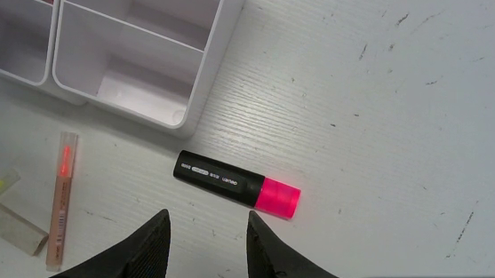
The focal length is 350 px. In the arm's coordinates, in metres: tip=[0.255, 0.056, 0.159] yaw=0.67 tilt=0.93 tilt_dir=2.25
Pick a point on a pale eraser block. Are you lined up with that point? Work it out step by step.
Pale eraser block: at (3, 222)
Spot straight below the gripper: (218, 206)
Gap right in the picture: about -0.180 m
Gap up in the picture: about -0.014 m
Picture right, in the arm's axes = (cos(yaw), sin(yaw)) = (cos(0.67), sin(0.67)) = (0.784, 0.621)
Picture up, in the arm's axes = (-sin(yaw), cos(yaw)) = (-0.621, 0.784)
Move = gap right * picture right + gap up * picture up = -0.180 * (0.784, 0.621) + (-0.014) * (-0.621, 0.784) = (-0.132, -0.123) m
Goal = tip + move = (0.255, 0.056) + (-0.132, -0.123) = (0.123, -0.067) m
Distance to move = sqrt((-0.132)^2 + (-0.123)^2) = 0.180 m
Lined up (within 0.02 m)? 0.180 >= 0.02, so no
